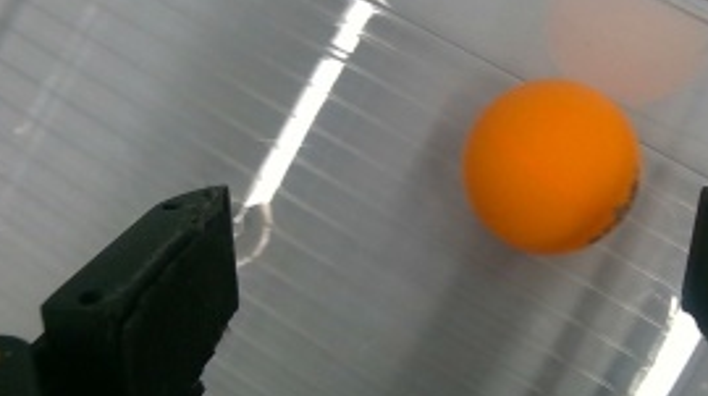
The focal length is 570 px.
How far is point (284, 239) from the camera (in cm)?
17.1
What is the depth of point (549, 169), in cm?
11.9
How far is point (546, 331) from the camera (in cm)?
16.0
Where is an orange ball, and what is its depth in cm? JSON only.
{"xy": [551, 166], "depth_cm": 11.8}
